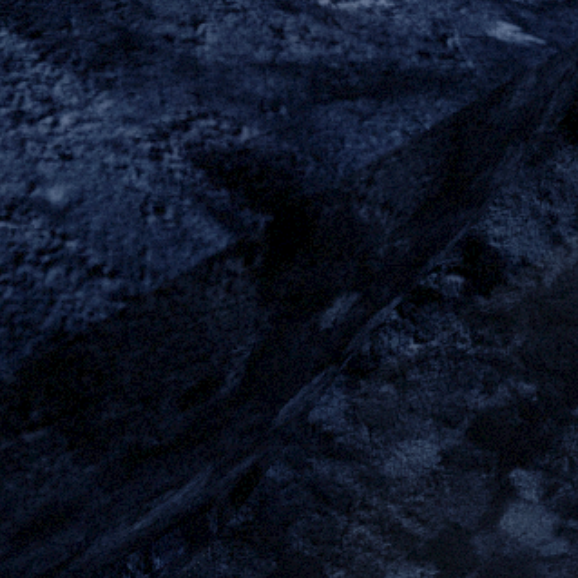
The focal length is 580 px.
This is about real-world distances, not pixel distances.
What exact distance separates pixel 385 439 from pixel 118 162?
0.96m

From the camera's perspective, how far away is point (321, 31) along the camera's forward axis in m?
0.74

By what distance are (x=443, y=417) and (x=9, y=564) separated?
927mm

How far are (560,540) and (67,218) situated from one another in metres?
1.58

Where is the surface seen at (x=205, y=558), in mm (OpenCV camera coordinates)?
(-185, 553, 1302)

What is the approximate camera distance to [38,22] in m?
0.70

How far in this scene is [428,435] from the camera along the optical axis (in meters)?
1.35

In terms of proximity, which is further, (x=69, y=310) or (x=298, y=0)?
(x=298, y=0)

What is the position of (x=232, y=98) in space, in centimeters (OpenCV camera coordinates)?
(-6, -21, 62)

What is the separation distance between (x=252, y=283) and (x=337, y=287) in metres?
0.24

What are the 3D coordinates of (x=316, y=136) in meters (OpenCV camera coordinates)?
(0.03, -0.16, 0.58)

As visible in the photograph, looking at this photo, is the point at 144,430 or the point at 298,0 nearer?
the point at 144,430

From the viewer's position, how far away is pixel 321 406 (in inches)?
48.1

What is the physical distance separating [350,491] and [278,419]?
318 mm

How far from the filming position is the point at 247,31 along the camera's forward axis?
722 mm

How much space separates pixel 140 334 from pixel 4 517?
24 cm

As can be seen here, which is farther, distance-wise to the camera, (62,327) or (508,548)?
(508,548)

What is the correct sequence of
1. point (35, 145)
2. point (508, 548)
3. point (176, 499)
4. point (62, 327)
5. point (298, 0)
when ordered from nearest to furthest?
1. point (62, 327)
2. point (35, 145)
3. point (298, 0)
4. point (176, 499)
5. point (508, 548)

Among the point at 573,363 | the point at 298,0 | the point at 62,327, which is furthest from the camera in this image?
the point at 573,363

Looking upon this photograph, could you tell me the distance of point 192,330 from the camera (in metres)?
0.55

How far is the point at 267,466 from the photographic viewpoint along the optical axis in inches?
49.5

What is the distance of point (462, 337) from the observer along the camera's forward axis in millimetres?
1258

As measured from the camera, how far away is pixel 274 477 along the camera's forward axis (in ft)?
4.15
